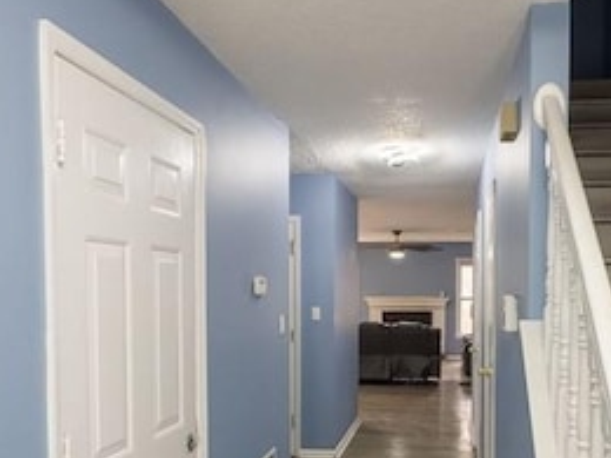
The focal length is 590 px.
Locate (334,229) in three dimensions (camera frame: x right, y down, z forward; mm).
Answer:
(299, 37, 5109)

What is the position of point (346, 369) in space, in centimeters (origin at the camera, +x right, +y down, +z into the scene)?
(44, 139, 555)

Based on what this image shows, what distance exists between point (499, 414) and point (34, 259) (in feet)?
6.94

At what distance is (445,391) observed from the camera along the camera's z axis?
8.05 metres

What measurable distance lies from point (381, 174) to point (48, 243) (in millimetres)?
3619

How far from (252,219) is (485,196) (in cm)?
186

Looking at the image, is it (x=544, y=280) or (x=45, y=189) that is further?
(x=544, y=280)

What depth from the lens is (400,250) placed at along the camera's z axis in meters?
11.3

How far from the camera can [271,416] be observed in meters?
3.22

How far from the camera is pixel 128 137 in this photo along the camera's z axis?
1.85 m

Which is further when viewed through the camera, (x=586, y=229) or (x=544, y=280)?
(x=544, y=280)

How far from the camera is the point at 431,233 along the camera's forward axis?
33.1 feet

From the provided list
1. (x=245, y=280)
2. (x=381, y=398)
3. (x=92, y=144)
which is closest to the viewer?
(x=92, y=144)

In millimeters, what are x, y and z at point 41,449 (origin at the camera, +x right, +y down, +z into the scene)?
(-599, 525, 1408)

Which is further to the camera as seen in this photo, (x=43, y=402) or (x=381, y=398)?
(x=381, y=398)

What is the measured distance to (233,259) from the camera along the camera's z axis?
275 centimetres

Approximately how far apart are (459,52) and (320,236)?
111 inches

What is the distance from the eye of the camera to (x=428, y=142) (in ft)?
12.4

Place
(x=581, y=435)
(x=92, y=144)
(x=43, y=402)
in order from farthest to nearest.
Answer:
1. (x=92, y=144)
2. (x=43, y=402)
3. (x=581, y=435)

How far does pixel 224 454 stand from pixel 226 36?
1.68 metres

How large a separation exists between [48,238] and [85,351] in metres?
0.32

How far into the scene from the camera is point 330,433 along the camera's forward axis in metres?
4.91

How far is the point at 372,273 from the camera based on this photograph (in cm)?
1224
